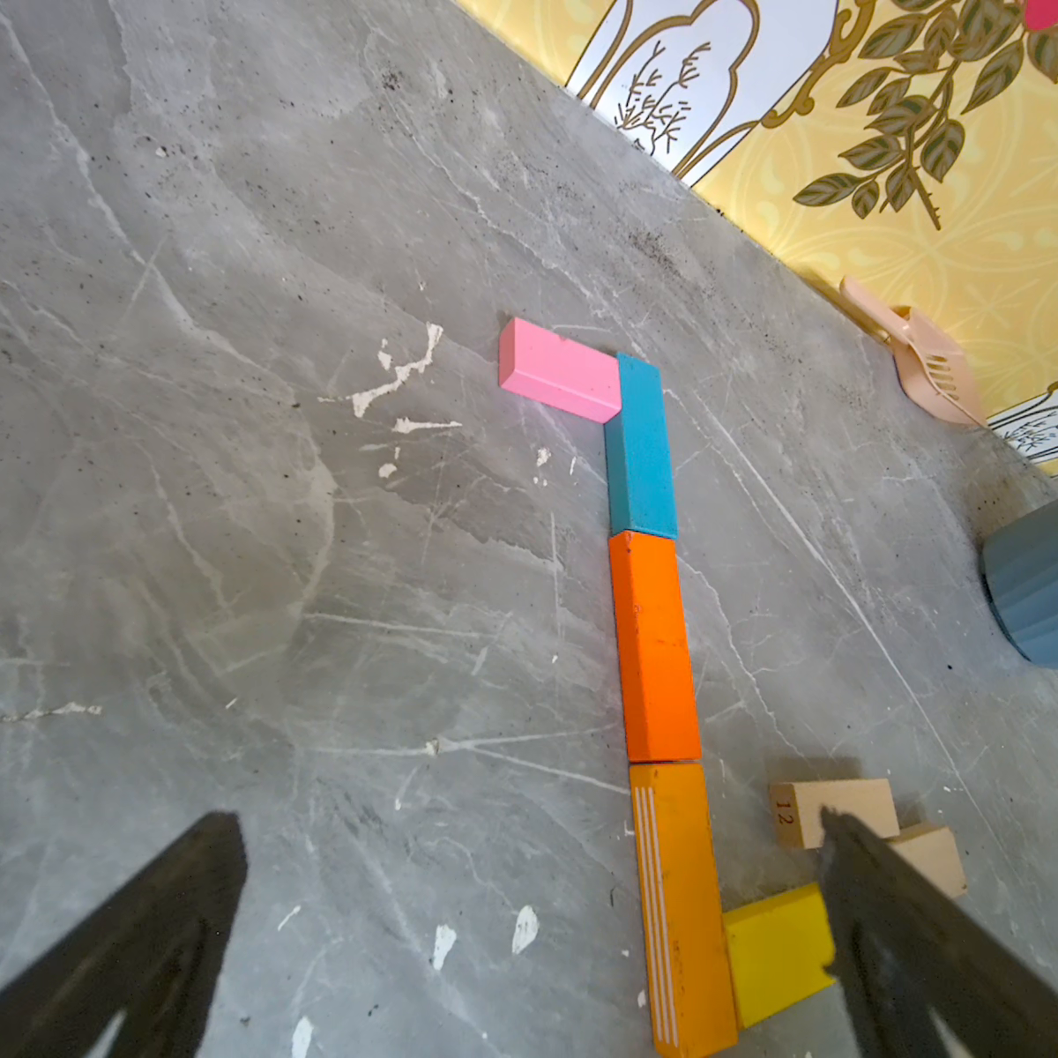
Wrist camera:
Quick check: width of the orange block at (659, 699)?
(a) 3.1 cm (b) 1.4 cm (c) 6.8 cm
a
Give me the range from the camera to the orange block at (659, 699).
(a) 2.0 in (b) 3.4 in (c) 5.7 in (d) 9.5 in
d
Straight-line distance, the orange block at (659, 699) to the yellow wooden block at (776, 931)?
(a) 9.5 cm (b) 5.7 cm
a
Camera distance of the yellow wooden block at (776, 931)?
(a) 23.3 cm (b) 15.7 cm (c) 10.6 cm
a
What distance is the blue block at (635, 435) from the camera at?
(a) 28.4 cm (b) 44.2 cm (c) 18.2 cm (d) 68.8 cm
a
